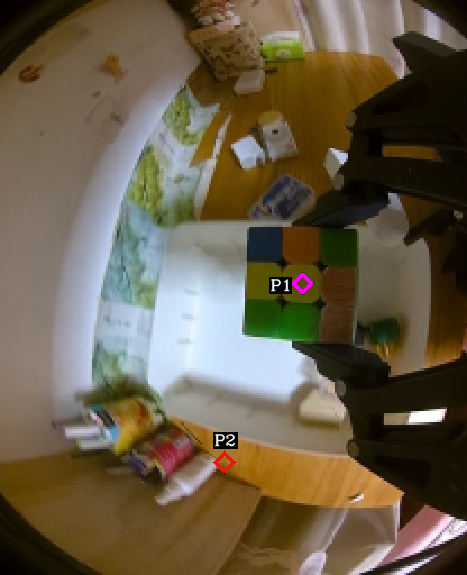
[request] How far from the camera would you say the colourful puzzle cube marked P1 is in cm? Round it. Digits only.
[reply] 9
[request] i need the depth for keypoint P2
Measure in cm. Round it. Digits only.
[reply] 28
